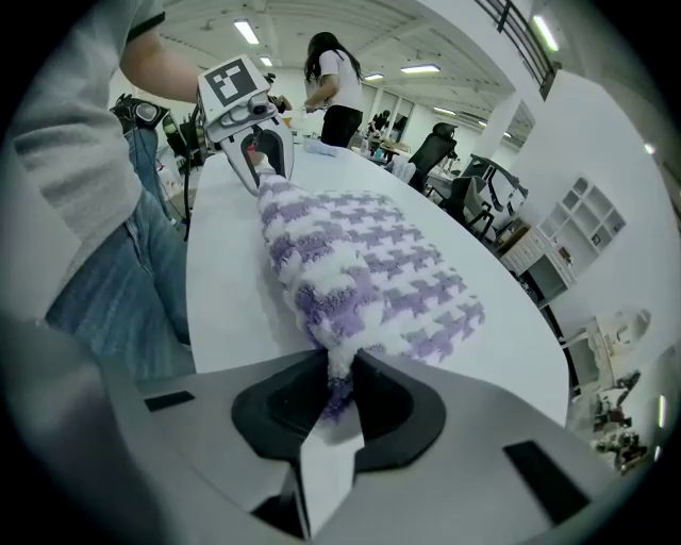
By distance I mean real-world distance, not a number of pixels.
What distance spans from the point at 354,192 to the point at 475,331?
336 mm

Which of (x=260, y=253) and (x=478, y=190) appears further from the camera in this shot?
(x=478, y=190)

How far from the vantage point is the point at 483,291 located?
23.3 cm

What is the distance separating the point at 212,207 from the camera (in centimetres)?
23.4

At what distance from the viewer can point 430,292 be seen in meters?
0.195

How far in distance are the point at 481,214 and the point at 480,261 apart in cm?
135.5

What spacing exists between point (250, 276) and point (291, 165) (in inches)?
7.20

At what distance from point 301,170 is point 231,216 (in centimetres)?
24.0

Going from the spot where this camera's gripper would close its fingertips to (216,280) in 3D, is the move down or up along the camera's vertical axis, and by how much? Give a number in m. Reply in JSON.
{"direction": "up", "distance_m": 0.041}

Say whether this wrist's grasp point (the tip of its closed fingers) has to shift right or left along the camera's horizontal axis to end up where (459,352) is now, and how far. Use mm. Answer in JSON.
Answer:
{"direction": "right", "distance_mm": 144}

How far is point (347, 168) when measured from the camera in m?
0.449

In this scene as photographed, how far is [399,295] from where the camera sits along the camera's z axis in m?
0.183

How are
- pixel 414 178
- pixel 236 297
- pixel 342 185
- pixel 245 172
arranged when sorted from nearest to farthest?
pixel 236 297 < pixel 245 172 < pixel 342 185 < pixel 414 178

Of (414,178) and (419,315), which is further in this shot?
(414,178)

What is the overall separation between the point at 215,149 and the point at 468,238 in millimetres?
553

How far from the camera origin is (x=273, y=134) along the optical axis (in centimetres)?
19.0

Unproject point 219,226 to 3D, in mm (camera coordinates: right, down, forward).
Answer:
(-193, -69, 210)

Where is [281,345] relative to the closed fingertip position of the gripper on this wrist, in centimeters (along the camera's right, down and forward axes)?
(-5.1, 1.7, 3.0)

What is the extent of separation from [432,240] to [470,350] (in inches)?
8.15

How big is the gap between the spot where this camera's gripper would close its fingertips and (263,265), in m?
0.135

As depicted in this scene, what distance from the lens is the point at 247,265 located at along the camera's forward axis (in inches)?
7.10

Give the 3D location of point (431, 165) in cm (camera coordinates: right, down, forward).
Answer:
(83.2, -99.3, 125.0)

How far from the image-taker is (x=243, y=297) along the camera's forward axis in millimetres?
155

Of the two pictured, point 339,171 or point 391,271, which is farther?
point 339,171

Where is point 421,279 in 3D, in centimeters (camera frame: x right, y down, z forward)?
(10.7, 1.2, 20.7)

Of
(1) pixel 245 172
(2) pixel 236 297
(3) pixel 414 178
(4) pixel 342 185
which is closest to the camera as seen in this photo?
(2) pixel 236 297

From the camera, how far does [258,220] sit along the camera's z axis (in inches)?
9.14
